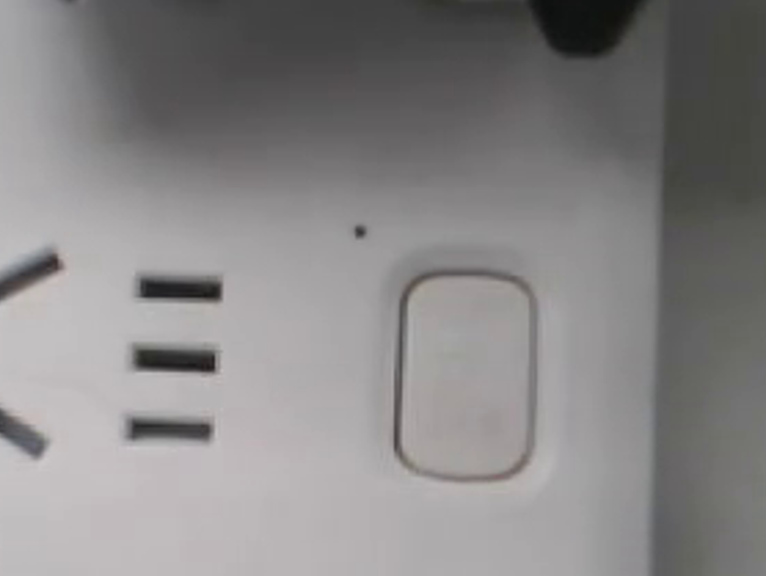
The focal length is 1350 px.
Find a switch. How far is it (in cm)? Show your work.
Location: (464, 398)
Opposite edges: (463, 478), (469, 274)
Apparent span = √((469 - 463)² + (478 - 274)²) = 204 px
Real span ≈ 1.7 cm
Depth = focal length × real span / apparent span = 1350 × 1.7 / 204 = 11.2 cm
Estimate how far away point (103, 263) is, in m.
0.118
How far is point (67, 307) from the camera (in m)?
0.118
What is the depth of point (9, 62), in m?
0.123
